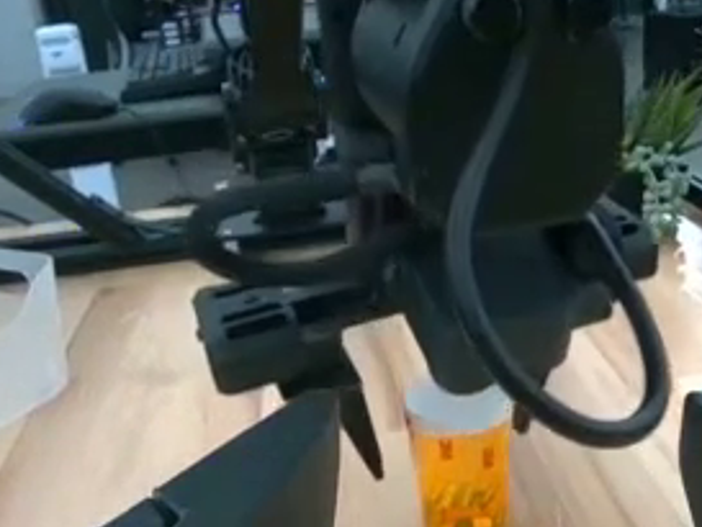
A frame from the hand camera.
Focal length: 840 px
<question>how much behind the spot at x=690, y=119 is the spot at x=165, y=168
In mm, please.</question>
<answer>489</answer>
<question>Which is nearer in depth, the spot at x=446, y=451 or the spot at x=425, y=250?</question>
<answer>spot at x=425, y=250</answer>
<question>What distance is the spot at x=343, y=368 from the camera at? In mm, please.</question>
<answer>327</answer>
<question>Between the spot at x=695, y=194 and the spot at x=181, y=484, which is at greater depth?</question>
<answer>spot at x=695, y=194</answer>
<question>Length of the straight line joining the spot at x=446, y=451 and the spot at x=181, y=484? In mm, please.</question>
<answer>271</answer>
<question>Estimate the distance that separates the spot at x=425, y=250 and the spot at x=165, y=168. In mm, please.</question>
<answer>924</answer>
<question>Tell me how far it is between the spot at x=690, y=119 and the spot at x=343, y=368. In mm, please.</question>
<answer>477</answer>
